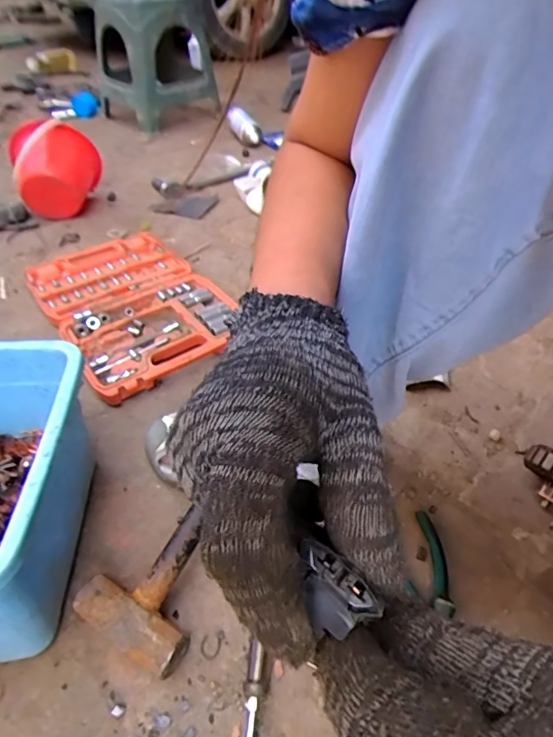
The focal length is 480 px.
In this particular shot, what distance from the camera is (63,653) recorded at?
0.421 metres

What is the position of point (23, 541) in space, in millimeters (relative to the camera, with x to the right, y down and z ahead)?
(-172, 118, 327)

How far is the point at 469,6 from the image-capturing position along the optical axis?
0.191 meters

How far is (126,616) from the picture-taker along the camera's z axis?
40.5cm

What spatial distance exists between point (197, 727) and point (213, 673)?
1.51 inches

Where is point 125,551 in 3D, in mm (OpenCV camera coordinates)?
(-152, 185, 487)

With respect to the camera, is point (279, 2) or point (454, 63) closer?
point (454, 63)

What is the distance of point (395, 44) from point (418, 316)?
0.460 feet

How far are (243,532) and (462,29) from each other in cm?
21.1

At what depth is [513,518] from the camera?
51.7 centimetres

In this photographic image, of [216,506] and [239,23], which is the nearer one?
[216,506]

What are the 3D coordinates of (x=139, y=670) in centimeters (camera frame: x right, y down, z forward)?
(-11.6, 25.8, 41.1)

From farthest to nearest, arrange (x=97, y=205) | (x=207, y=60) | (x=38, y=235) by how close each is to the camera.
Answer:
(x=207, y=60) > (x=97, y=205) > (x=38, y=235)

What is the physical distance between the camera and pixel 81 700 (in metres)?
0.395

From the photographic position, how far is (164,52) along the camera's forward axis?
1.548 metres

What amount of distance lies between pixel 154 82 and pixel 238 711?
1.577 m

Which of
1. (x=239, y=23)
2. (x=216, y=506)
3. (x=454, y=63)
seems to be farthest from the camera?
(x=239, y=23)

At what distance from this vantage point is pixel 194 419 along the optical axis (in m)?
0.173

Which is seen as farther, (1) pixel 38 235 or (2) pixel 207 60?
(2) pixel 207 60

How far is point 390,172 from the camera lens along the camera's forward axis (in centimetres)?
24.0

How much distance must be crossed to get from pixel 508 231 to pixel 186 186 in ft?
3.448

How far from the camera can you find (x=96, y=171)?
1118 millimetres

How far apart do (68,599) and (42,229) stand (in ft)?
2.683
